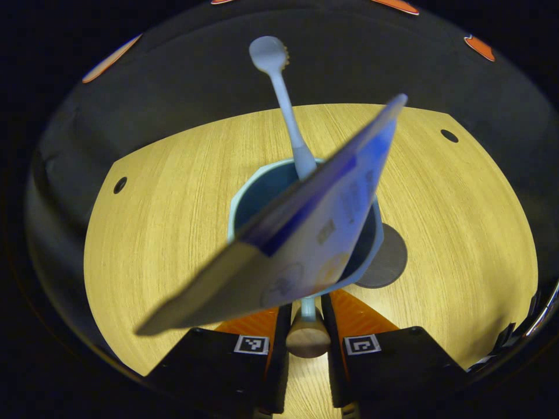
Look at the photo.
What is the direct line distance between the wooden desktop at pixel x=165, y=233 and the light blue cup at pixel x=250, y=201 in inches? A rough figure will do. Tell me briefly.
About 12 inches, straight-line.
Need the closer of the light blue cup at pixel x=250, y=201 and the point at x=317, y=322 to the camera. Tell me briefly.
I'd say the point at x=317, y=322.
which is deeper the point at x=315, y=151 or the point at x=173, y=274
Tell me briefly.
That's the point at x=315, y=151.
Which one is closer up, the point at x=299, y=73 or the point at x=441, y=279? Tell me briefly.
Pretty sure it's the point at x=441, y=279.
